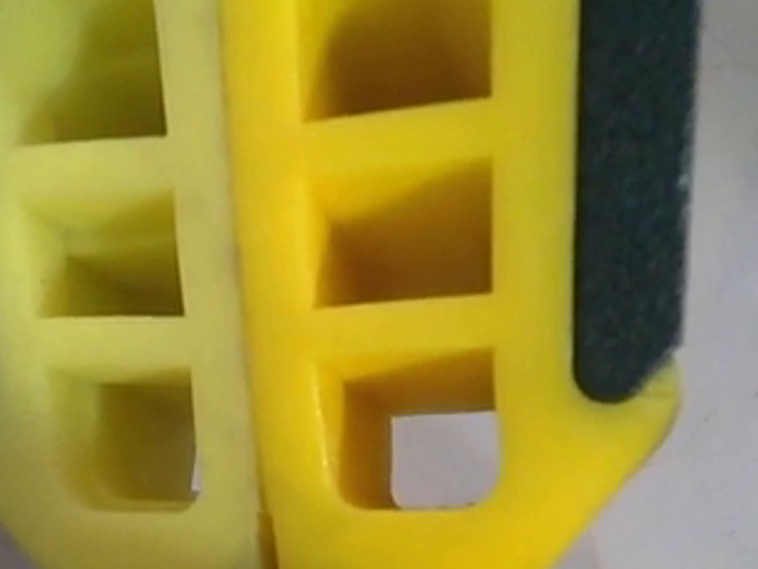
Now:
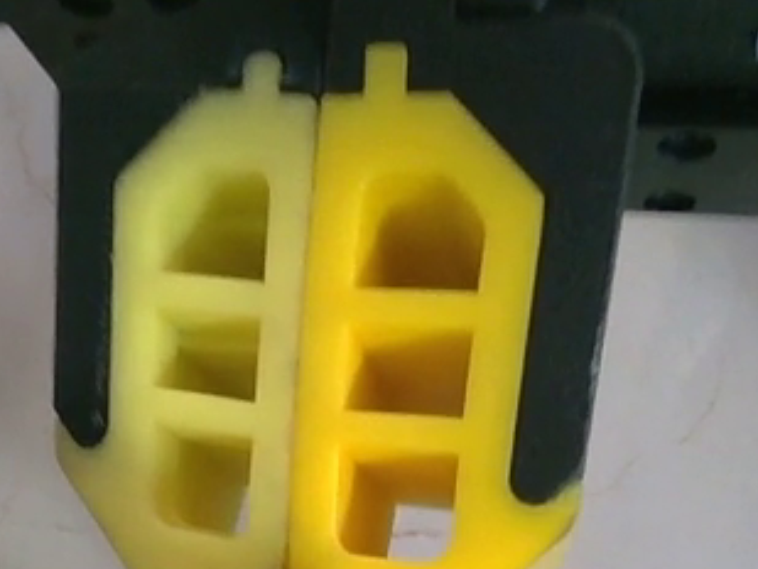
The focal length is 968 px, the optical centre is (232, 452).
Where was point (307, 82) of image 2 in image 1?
moved
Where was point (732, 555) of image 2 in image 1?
out of view
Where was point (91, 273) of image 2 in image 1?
moved
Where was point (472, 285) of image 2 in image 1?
moved
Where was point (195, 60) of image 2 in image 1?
moved
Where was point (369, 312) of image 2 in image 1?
moved
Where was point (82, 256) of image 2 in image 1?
moved
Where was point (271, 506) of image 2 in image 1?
moved
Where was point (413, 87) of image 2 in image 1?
moved
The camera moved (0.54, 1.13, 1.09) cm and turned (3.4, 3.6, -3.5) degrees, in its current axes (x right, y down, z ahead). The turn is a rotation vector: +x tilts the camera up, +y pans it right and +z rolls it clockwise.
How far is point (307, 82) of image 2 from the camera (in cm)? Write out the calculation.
In image 1: it moved, so can't triangulate
Depth by eye ≈ 8.5 cm
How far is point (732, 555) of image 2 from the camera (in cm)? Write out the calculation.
In image 1: out of view, so can't triangulate
Depth by eye ≈ 23.8 cm
